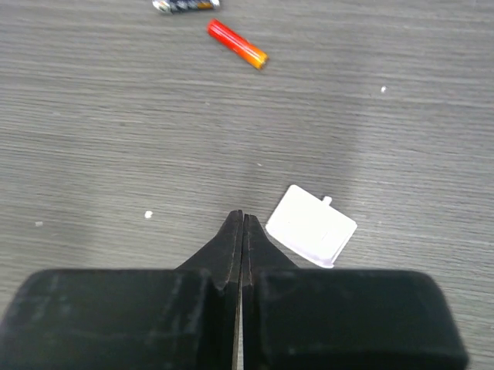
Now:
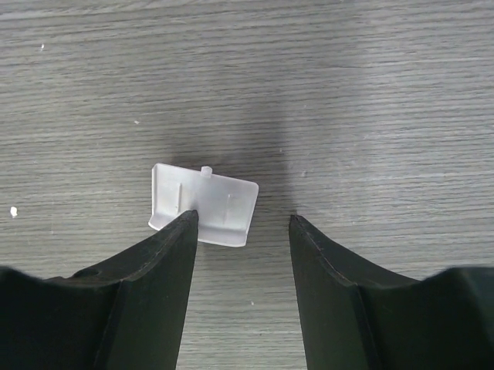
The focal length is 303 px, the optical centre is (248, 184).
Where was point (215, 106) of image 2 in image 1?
[320, 163]
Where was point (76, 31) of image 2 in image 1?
[233, 98]
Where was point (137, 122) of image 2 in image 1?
[259, 165]
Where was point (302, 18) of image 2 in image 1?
[392, 114]
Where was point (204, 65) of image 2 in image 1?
[317, 134]
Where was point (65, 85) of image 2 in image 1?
[215, 130]
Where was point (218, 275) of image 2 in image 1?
hidden
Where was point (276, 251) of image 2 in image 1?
hidden
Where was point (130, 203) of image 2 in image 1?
hidden
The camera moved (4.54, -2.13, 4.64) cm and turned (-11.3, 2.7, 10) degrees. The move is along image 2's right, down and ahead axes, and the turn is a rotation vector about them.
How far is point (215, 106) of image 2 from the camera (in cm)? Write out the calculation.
Match in image 1: (320, 163)
Lens distortion: small
Corrected for the turn = (320, 163) rotated by (11.3, -2.7, -10) degrees = (297, 91)
Parallax in x = 297 - 215 = 82 px
Pixels from centre = 297 - 248 = 49 px
Depth = (focal length * move right - pixels from centre * move ahead) / parallax = (303 * 4.54 - 49 * 4.64) / 82 = (1375.62 - 227.36) / 82 = 1148.26 / 82 = 14.0 cm
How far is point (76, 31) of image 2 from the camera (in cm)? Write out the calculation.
Match in image 1: (233, 98)
Lens distortion: small
Corrected for the turn = (233, 98) rotated by (11.3, -2.7, -10) degrees = (195, 34)
Parallax in x = 195 - 76 = 119 px
Pixels from centre = 195 - 248 = -53 px
Depth = (focal length * move right - pixels from centre * move ahead) / parallax = (303 * 4.54 - (-53) * 4.64) / 119 = (1375.62 - (-245.92)) / 119 = 1621.54 / 119 = 13.6 cm
